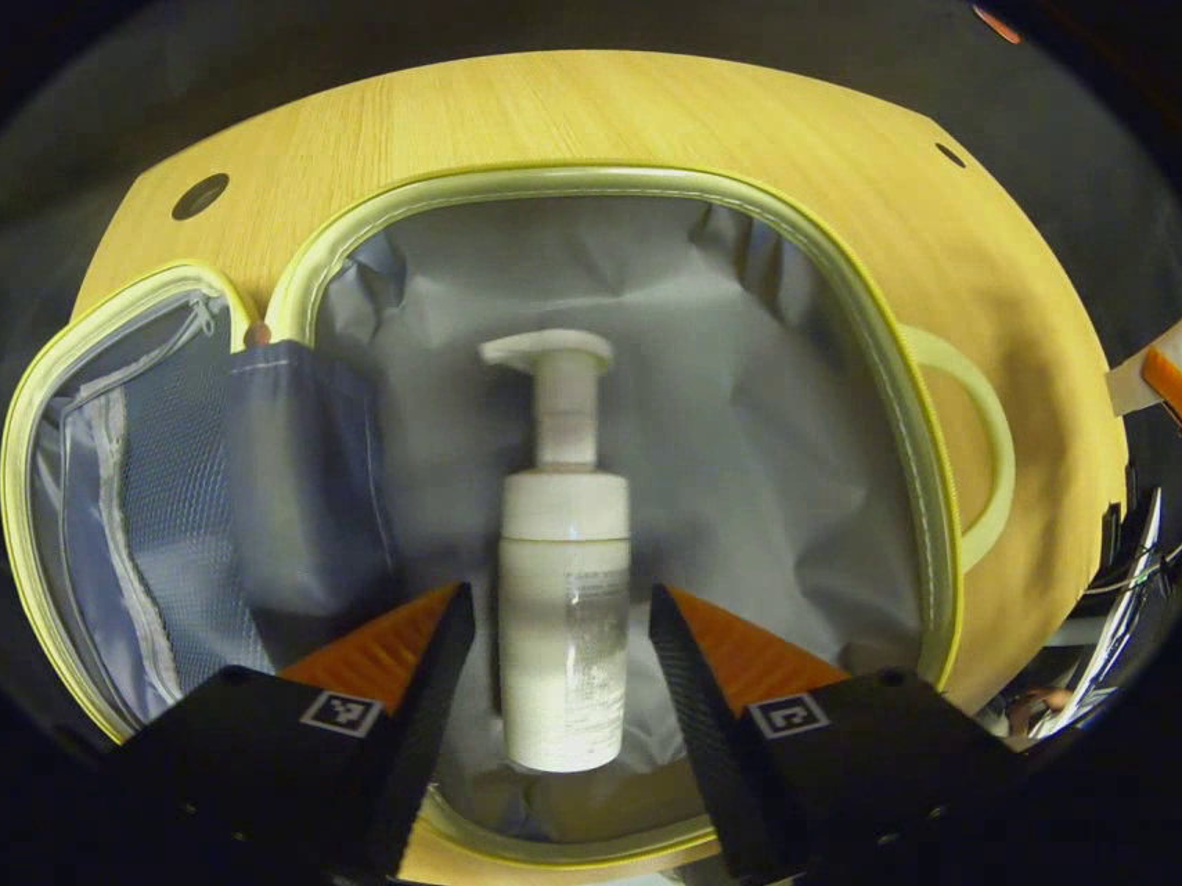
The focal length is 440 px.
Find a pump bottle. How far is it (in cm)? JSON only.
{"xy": [564, 602], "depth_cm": 12.8}
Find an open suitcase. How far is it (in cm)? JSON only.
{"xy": [631, 182], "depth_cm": 15.8}
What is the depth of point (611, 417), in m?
0.191
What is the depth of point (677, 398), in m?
0.193
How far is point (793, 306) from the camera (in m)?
0.171
